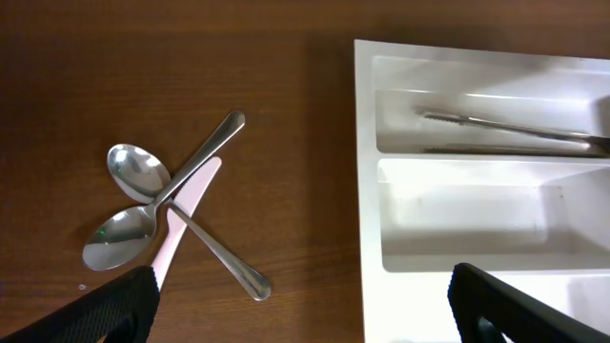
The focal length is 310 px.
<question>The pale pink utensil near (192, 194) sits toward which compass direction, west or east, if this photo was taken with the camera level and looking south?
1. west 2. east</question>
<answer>2</answer>
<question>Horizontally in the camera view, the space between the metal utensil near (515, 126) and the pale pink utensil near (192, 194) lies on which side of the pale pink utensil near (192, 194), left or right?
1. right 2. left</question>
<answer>1</answer>
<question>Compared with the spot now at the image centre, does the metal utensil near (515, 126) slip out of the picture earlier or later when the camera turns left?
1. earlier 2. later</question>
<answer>1</answer>
